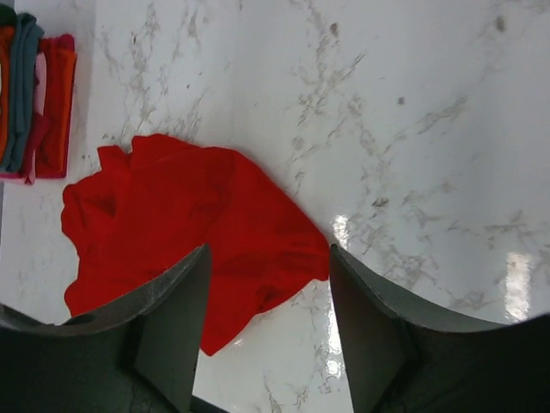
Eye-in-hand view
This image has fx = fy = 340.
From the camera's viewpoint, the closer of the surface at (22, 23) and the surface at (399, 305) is the surface at (399, 305).
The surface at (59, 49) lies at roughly 52 cm from the camera.
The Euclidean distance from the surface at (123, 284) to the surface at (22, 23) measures 39 cm.
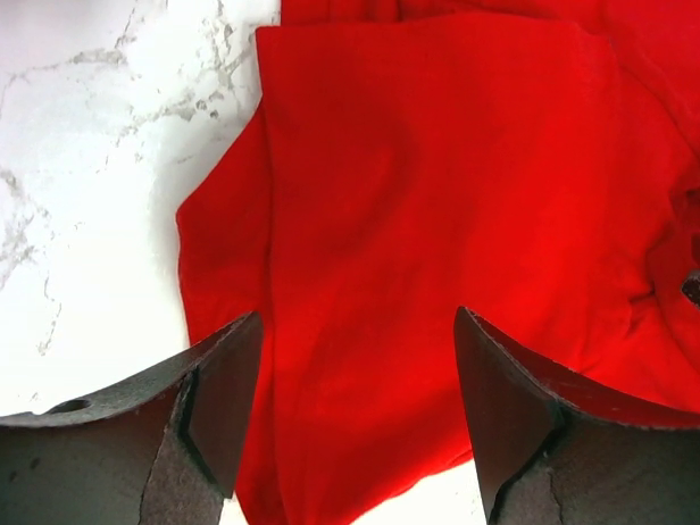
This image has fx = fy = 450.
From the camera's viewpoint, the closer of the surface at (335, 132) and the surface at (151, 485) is the surface at (151, 485).
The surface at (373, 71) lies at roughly 17 cm from the camera.
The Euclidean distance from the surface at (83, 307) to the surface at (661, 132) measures 28 cm.
